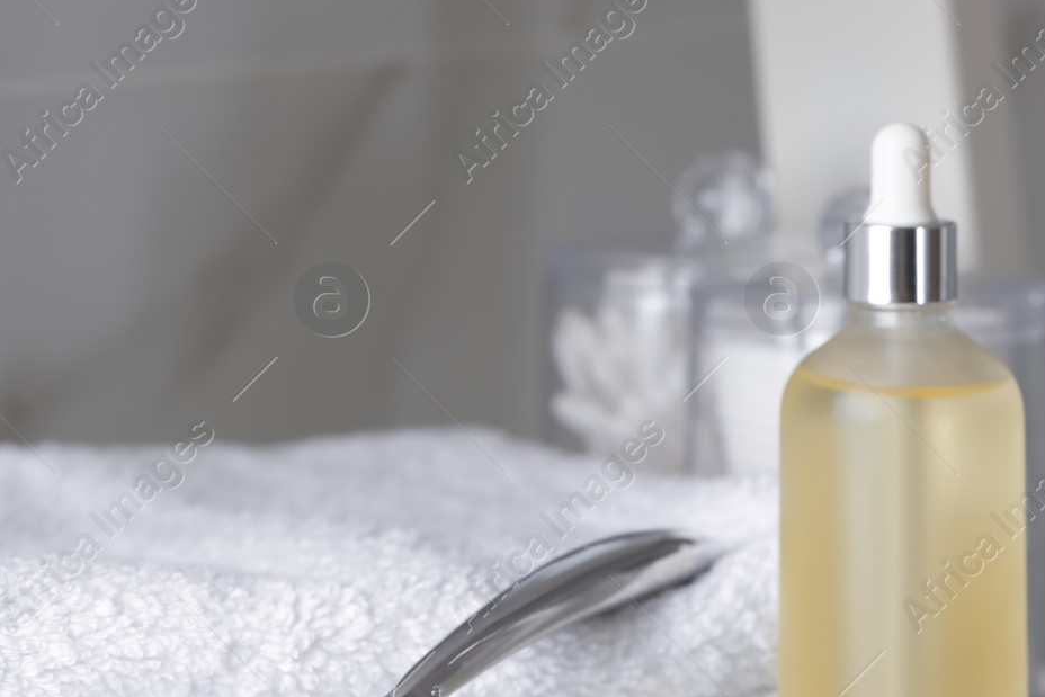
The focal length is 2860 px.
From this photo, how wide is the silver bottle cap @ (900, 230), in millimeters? 27 millimeters.
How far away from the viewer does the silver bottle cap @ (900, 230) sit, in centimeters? 70.2 centimeters.
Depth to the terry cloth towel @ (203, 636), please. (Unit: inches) 27.1 inches.
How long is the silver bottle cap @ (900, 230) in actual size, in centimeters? 4.4 centimeters.
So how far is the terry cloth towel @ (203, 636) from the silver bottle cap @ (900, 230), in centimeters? 19.7 centimeters.
